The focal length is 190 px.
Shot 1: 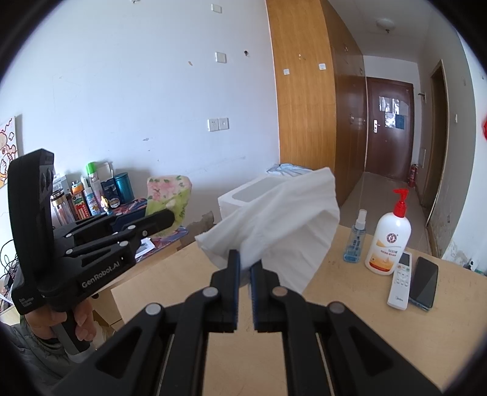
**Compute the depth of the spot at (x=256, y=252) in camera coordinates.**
10.8 centimetres.

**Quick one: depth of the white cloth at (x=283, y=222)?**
11.3 centimetres.

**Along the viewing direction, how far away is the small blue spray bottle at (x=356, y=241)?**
35.3 centimetres.

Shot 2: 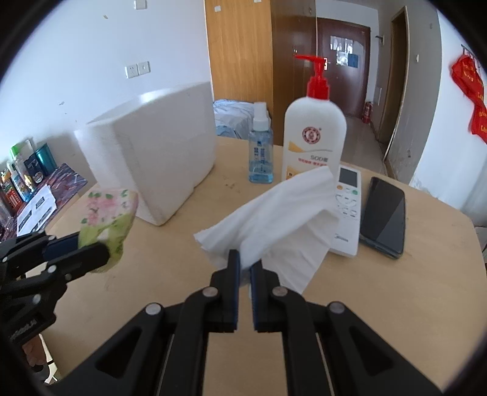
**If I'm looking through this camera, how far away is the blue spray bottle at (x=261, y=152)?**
26.9 centimetres.

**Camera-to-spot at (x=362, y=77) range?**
233.2 centimetres.

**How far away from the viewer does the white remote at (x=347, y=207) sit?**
22.8 centimetres.

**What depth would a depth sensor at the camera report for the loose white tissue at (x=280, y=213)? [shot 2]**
11.7 centimetres.

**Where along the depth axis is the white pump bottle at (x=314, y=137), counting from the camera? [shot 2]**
20.3 centimetres.

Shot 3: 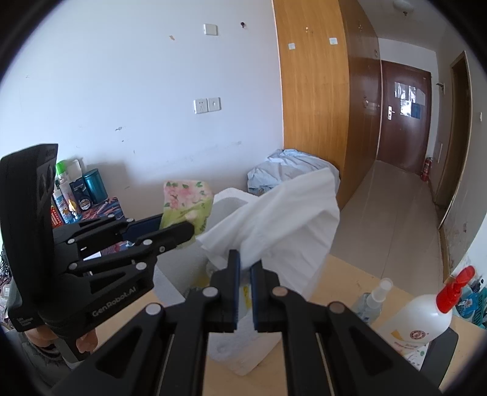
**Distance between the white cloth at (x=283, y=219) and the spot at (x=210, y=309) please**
7.0 centimetres.

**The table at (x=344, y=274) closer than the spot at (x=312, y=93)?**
Yes.

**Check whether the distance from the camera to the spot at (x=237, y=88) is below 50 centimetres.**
No.

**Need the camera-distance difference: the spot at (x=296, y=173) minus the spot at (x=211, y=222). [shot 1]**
22.6 centimetres.

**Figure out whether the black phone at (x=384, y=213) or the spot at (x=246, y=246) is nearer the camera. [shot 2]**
The spot at (x=246, y=246).

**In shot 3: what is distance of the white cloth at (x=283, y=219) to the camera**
11.7 centimetres.

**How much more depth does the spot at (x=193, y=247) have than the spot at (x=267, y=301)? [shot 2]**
14.8 centimetres.

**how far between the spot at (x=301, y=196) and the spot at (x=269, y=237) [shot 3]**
3.7 centimetres.

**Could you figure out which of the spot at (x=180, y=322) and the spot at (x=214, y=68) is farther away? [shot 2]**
The spot at (x=214, y=68).

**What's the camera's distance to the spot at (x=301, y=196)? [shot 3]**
12.4 centimetres.

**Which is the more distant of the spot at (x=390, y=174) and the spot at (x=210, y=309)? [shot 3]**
The spot at (x=390, y=174).

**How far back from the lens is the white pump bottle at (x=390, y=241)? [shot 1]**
28.5 centimetres.

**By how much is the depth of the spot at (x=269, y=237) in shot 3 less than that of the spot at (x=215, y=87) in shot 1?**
98.2 centimetres.

